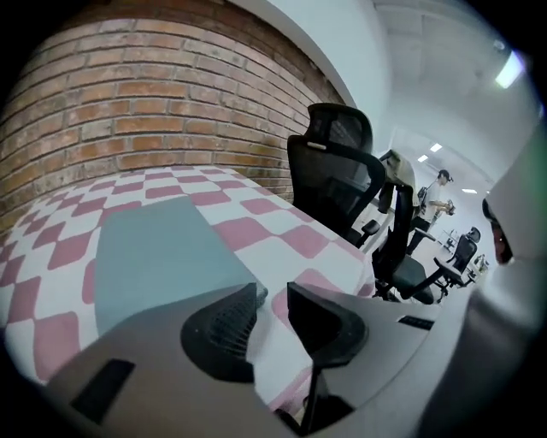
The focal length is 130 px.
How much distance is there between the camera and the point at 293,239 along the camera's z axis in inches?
8.32

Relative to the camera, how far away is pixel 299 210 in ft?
1.02

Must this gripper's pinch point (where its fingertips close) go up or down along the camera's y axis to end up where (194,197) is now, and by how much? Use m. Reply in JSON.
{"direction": "up", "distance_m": 0.103}

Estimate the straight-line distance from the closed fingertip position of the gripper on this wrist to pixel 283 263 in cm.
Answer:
5.1

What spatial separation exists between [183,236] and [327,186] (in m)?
0.54

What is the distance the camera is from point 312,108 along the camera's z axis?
1.387ft

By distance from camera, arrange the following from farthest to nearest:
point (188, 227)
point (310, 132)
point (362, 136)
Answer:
point (310, 132)
point (362, 136)
point (188, 227)

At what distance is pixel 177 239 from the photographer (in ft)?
0.44

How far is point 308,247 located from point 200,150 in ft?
1.67

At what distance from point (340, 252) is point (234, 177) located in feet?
1.26

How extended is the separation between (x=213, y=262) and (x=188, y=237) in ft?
0.15

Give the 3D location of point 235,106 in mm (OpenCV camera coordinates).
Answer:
(-148, -457, 408)

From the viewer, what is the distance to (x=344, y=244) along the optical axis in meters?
0.23

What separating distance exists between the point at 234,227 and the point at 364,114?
20.73 inches

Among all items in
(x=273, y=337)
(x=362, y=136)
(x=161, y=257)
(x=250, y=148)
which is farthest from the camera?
(x=250, y=148)

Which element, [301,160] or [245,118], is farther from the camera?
[301,160]

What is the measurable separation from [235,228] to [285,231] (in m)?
0.08

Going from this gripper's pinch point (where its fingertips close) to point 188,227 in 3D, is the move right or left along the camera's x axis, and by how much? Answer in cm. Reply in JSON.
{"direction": "left", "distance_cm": 11.5}

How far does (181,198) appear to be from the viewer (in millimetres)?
208

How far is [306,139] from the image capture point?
0.48 meters

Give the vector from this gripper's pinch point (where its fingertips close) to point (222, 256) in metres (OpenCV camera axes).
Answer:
(-0.062, -0.014, 0.023)

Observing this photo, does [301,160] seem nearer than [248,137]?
No

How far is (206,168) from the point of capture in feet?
1.45

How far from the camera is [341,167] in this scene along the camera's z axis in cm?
42.3

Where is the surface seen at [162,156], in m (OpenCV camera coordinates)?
(-0.380, -0.220, 0.342)

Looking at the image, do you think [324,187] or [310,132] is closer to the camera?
[310,132]

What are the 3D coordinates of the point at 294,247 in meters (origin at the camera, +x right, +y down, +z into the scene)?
(0.034, 0.042, 0.194)
